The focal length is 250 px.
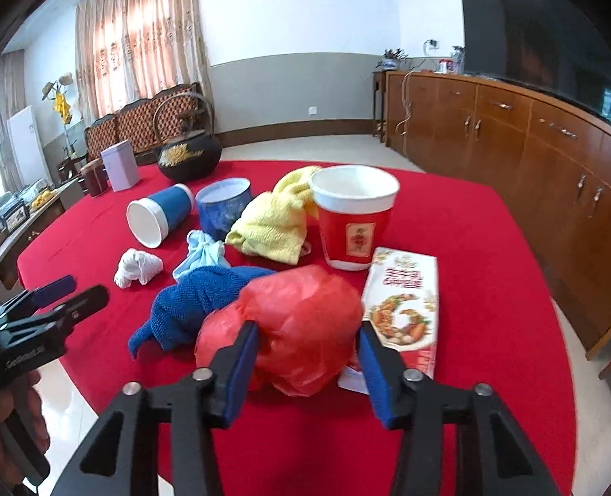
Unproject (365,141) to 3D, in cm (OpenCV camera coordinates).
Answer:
(60.1, -108.5, 230.2)

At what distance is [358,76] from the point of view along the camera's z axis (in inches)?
84.16

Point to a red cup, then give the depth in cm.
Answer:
(356, 223), 19.0 cm

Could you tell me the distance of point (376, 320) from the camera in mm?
143

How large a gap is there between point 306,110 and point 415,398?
2754mm

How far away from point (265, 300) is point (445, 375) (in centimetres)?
13.3

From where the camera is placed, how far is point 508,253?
22.7cm

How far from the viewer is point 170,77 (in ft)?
6.150

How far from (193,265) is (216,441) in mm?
157

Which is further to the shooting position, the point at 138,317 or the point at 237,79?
the point at 237,79

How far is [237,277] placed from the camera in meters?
0.169

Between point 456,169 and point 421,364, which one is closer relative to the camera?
point 421,364

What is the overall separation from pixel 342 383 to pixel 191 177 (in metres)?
0.477

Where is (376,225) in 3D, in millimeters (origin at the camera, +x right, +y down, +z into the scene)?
(57, -18, 193)

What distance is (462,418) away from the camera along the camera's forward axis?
0.053 m

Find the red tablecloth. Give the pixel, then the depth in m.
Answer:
(485,267), 0.212 m

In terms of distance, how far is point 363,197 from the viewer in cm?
17.5

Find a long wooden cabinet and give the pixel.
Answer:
(525, 146)

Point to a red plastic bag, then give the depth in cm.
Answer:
(299, 331), 9.9 cm

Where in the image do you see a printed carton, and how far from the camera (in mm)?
(403, 303), 149 mm

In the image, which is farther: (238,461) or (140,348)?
(140,348)

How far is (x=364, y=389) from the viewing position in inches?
5.12
